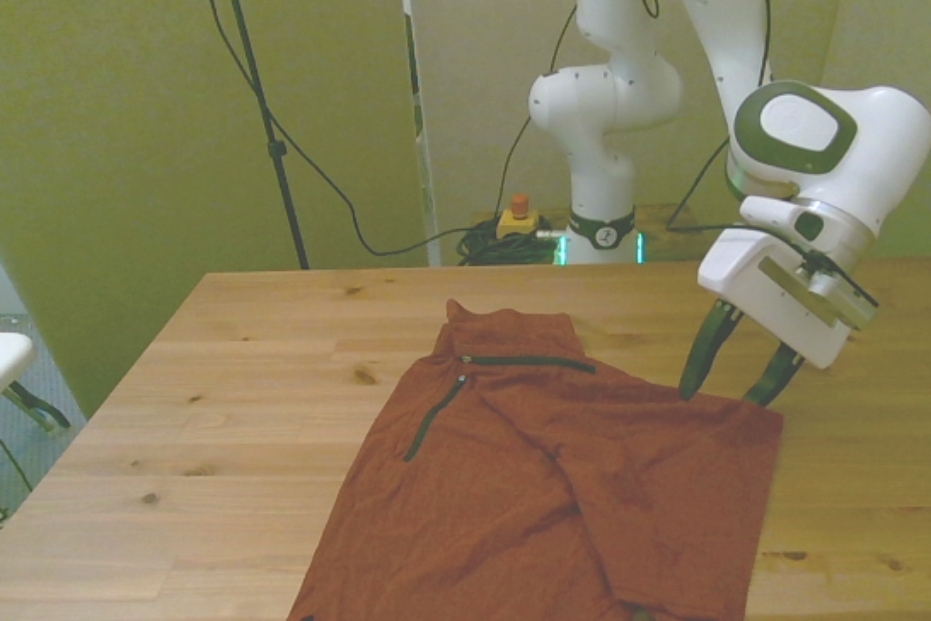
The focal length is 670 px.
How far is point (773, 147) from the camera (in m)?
0.628
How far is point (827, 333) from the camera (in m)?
0.676
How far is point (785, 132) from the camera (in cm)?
62.4
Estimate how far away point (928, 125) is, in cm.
61.1
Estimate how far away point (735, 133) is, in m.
0.654
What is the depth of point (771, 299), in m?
0.630
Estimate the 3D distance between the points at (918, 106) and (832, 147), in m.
0.087
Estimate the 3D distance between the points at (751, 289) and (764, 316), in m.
0.037
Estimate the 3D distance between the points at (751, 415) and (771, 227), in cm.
19.9
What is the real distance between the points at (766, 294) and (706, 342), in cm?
7.0
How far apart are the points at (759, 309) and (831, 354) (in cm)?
12.2
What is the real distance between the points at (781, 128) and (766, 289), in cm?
15.1
